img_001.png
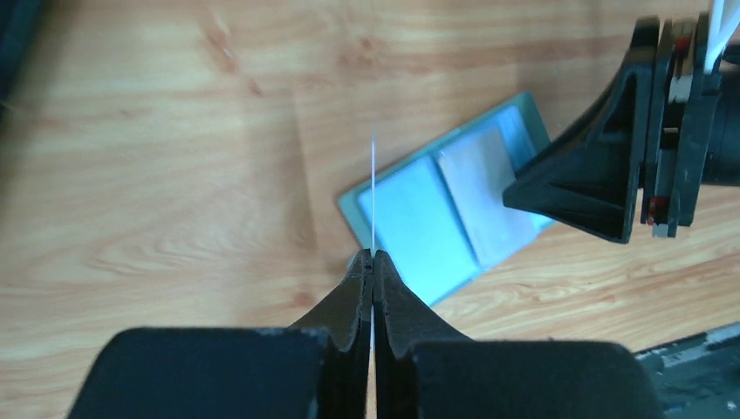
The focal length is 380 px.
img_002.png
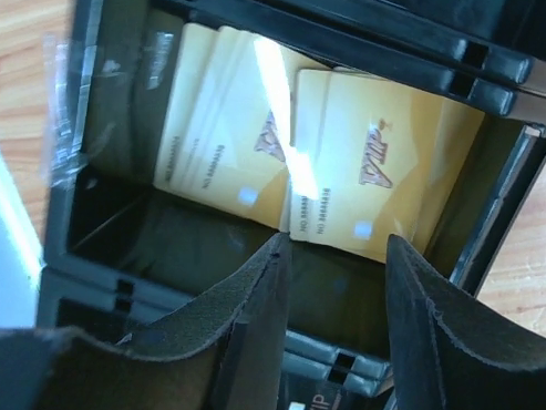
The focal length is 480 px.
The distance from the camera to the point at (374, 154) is 22.2 cm.
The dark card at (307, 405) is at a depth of 28.8 cm.
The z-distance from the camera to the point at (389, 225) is 23.7 cm.
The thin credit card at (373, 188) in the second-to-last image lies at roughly 25.6 cm from the camera.
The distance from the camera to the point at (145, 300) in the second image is 19.4 cm.
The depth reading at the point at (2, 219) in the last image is 33.7 cm.
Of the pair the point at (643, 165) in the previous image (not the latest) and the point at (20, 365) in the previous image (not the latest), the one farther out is the point at (20, 365) in the previous image (not the latest).
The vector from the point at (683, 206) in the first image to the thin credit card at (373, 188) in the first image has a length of 16.9 cm.
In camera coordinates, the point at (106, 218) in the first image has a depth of 22.5 cm.
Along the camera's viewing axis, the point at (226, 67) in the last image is 22.3 cm out.
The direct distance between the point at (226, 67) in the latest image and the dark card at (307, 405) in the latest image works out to 19.8 cm.
